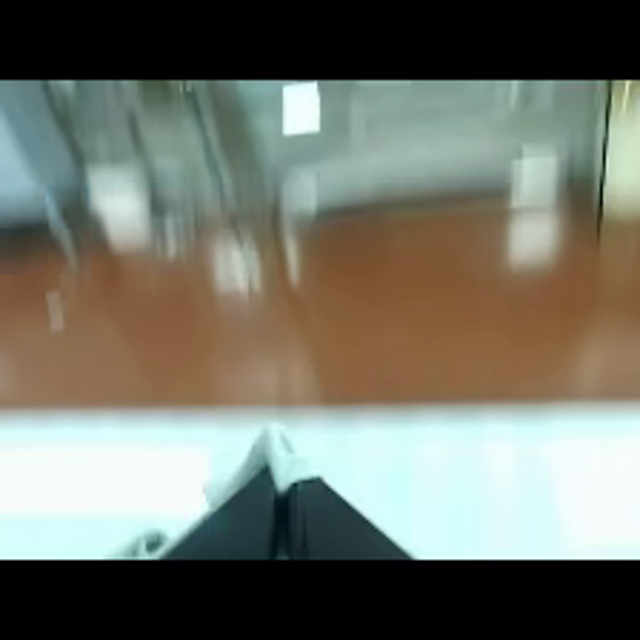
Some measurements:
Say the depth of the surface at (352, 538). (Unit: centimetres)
Roughly 14.4 cm from the viewpoint.
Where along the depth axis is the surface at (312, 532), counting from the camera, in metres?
Roughly 0.157 m from the viewpoint.
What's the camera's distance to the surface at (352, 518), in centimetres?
The surface at (352, 518) sits about 15.3 cm away.
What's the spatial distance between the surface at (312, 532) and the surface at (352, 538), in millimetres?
Close to 16 mm.
